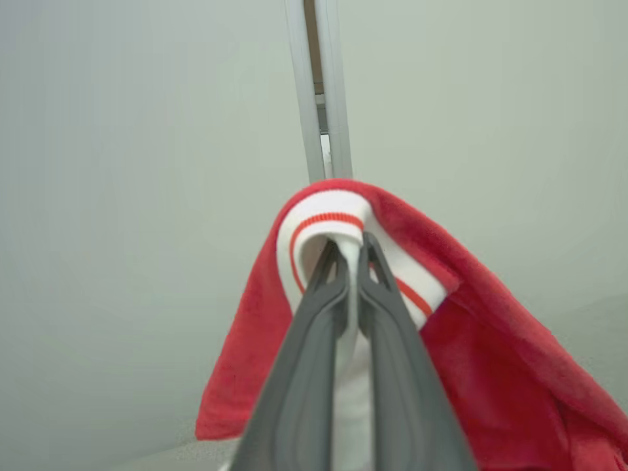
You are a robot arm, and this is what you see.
Operator: The spot at 552,47 is how far from the camera? Give it in cm. Write numbers in words.
Robot: sixty-three centimetres
Operator: The spot at 481,161 is how far from the camera? Give it in cm. Write numbers in words.
Robot: sixty-five centimetres
Operator: The spot at 589,118 is how far from the camera? Give it in cm. Write numbers in words.
Robot: sixty-eight centimetres
Operator: The spot at 137,74 is how far from the camera? Give it in cm. Write numbers in words.
Robot: fifty-one centimetres
Operator: The spot at 604,157 is how far from the camera? Give it in cm. Write numbers in words.
Robot: seventy-one centimetres
Operator: The spot at 602,28 is how far from the camera? Give it in cm. Write numbers in words.
Robot: sixty-four centimetres
Operator: Can you estimate how far the spot at 481,161 is from the spot at 589,118? Give it in cm. Write numbers in words.
Robot: thirty-two centimetres
Operator: Along the viewing direction, how far away is the spot at 478,104? Give it in cm. Write numbers in words.
Robot: sixty-two centimetres
